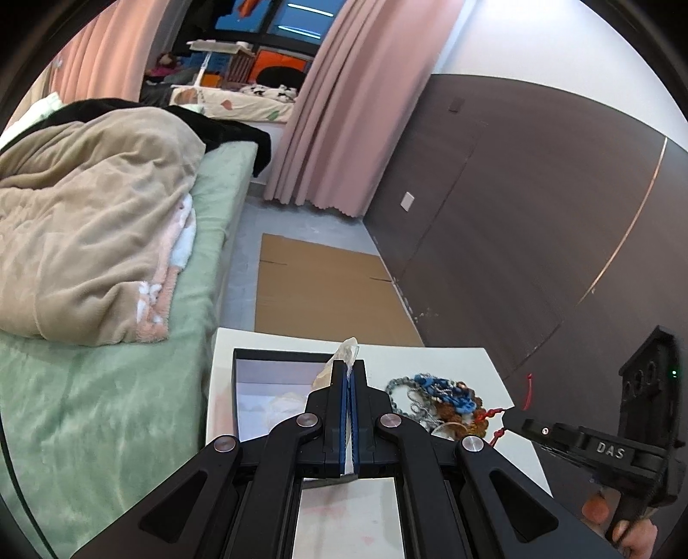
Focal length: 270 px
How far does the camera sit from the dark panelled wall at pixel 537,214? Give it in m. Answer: Approximately 0.64 m.
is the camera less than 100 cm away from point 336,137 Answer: No.
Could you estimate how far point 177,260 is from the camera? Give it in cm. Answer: Approximately 32 cm.
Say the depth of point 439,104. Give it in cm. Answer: Approximately 110 cm.
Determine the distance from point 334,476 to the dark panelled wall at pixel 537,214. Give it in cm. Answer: Approximately 89 cm.
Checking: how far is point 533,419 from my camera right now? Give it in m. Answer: Approximately 0.15 m.
